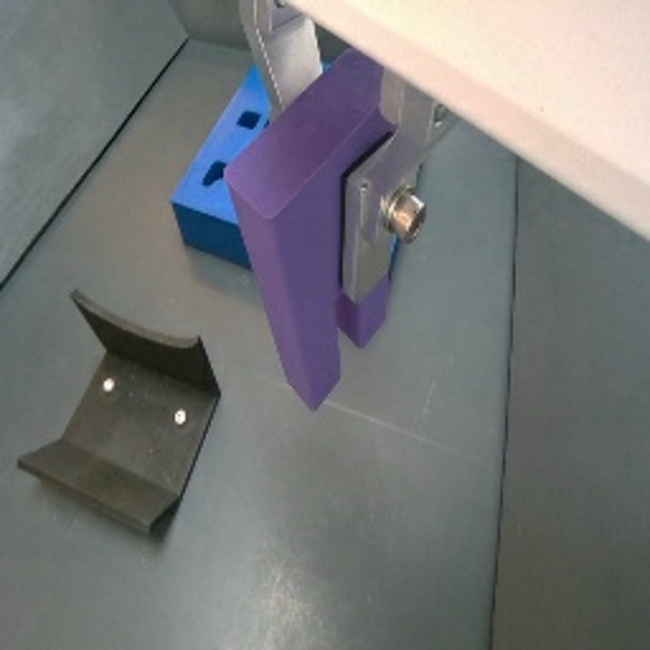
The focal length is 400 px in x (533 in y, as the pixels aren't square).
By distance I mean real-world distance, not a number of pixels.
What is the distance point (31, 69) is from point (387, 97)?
0.544 metres

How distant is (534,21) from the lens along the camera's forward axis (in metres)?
0.063

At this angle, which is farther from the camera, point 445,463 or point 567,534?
point 445,463

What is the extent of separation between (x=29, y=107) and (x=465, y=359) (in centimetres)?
53.6

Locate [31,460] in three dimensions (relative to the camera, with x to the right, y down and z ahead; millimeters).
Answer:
(-224, 80, 307)

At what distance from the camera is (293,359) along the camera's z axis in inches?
6.51

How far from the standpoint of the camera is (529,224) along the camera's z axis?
0.425 meters

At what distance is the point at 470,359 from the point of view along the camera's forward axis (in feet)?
1.234

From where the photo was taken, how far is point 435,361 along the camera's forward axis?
0.376 m

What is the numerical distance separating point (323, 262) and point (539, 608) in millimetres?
246

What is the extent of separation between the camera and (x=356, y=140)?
119mm

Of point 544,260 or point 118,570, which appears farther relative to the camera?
point 544,260

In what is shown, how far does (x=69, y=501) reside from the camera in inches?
12.88

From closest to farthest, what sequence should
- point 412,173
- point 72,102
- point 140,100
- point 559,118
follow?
point 559,118
point 412,173
point 72,102
point 140,100

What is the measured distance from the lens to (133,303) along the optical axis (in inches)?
16.23

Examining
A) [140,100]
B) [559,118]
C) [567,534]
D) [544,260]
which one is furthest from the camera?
[140,100]

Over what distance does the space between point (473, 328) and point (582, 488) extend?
0.148 m

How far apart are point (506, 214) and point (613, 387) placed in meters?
0.213

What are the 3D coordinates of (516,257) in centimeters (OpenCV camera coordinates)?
(21.2, -5.4, 42.0)

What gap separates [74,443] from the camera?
0.342 metres

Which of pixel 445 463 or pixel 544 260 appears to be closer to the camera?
pixel 445 463

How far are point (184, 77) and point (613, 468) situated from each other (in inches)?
24.35

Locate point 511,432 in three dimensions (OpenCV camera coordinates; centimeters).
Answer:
(16.5, 6.9, 33.4)
